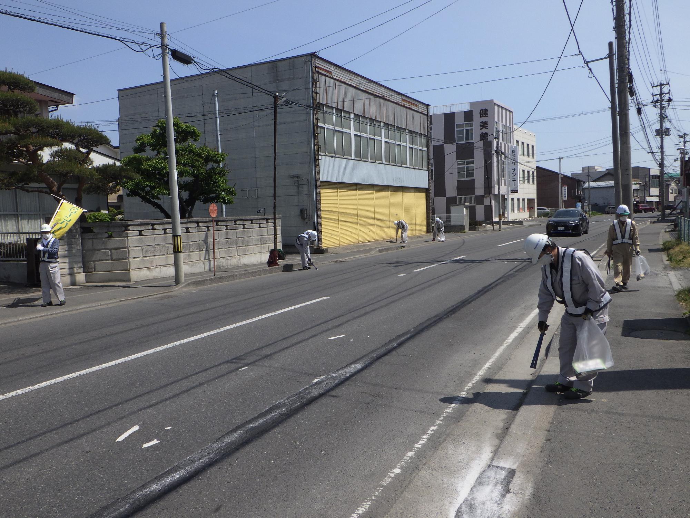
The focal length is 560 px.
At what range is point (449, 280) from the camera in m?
14.5

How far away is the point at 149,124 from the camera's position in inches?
1282

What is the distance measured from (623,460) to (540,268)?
1306 centimetres

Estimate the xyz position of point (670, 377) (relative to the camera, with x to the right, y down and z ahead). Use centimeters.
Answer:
(343, 125, 593)

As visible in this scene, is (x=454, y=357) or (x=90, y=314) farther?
(x=90, y=314)

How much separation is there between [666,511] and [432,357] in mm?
3853

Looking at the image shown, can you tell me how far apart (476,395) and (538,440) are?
124 centimetres

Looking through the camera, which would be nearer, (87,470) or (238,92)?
(87,470)

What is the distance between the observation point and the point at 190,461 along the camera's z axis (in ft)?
13.8

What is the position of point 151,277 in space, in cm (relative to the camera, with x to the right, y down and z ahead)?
(-585, 55, 1703)

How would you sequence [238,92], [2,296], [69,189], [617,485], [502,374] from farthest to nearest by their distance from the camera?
[238,92], [69,189], [2,296], [502,374], [617,485]

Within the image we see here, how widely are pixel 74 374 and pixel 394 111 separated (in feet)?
109

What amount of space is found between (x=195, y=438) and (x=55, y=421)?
1459 millimetres

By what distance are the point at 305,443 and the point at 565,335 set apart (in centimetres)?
271

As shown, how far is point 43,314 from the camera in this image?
1133 cm

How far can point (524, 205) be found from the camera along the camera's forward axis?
7125 centimetres

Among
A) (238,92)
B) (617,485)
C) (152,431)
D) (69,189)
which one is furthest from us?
(238,92)

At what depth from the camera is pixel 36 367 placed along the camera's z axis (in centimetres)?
698

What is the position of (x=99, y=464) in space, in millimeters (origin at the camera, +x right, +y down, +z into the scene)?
(-1840, 1537, 4219)

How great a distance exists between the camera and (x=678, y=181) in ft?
165

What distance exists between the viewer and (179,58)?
1579 cm

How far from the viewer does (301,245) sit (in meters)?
19.5

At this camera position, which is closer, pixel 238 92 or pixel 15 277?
pixel 15 277
